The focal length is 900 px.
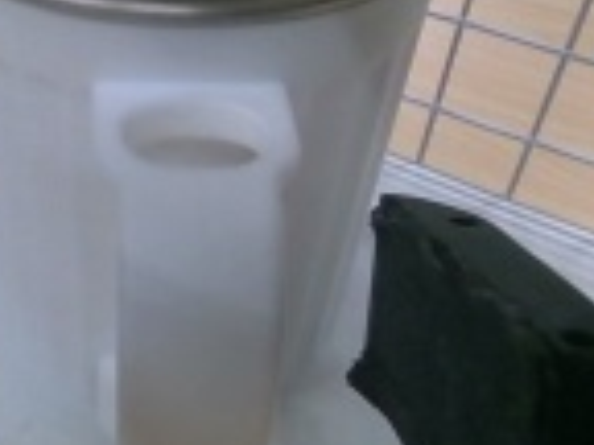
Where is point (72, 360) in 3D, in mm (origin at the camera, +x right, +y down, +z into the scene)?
(-46, 29, 182)

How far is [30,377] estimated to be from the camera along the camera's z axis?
0.192 m

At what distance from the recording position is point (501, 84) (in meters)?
0.316

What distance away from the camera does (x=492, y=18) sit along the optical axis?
34.8 centimetres

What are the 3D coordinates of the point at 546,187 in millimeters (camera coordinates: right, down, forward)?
(68, -10, 276)

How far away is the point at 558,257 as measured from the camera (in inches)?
9.58

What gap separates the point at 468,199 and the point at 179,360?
0.159 m

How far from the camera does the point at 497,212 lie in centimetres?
25.4

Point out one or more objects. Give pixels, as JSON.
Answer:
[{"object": "white mug", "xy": [162, 63]}]

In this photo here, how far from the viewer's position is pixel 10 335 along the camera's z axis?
0.639ft

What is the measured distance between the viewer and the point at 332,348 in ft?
0.691

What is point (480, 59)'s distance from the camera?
32.6cm
